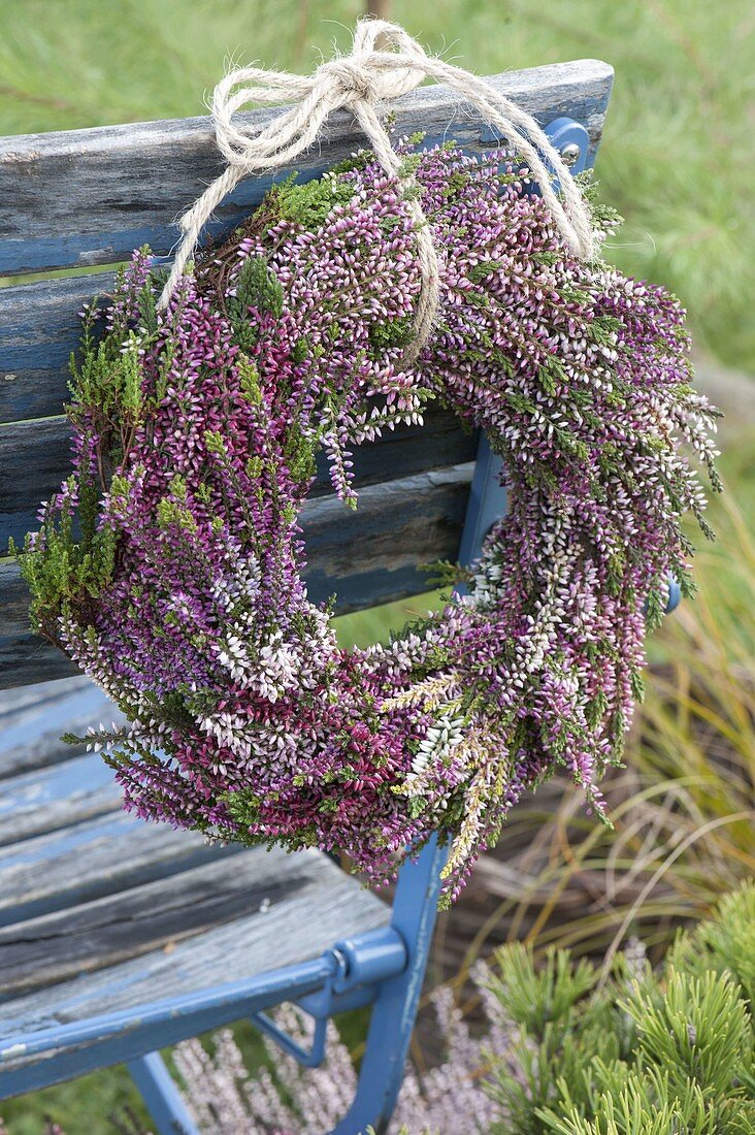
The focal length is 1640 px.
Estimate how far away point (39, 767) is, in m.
1.087
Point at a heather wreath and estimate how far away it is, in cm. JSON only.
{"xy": [248, 467], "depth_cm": 69.9}
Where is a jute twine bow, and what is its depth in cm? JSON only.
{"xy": [363, 101], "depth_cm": 72.5}
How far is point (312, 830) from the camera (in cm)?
76.3
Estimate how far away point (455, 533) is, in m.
0.888
